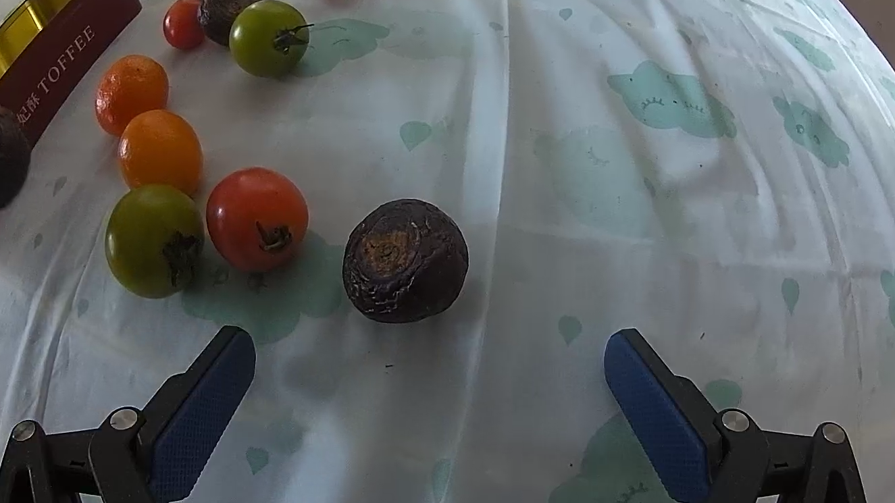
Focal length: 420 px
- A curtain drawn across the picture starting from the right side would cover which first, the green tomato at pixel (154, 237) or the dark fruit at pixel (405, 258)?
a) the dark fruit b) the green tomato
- a
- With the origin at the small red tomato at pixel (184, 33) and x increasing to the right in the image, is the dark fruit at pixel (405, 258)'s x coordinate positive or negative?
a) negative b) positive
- b
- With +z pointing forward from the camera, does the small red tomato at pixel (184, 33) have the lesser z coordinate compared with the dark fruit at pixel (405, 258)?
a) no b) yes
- a
